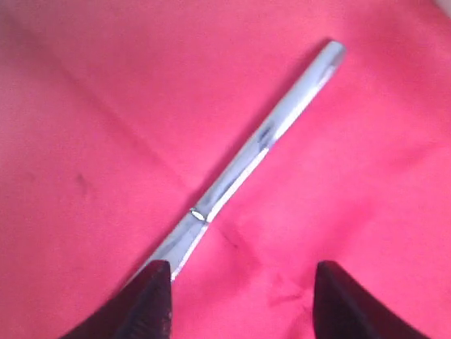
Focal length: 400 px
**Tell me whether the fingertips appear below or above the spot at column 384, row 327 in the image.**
above

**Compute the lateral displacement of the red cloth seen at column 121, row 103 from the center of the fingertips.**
left 61 millimeters

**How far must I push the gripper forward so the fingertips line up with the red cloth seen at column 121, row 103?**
about 102 millimeters

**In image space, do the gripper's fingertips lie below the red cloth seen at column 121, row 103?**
yes

